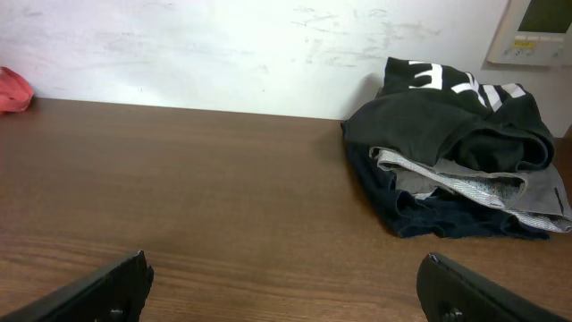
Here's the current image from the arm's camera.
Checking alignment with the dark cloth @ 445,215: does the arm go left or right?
right
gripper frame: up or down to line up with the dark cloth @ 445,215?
down
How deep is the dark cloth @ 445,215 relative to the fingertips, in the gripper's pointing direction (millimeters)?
213
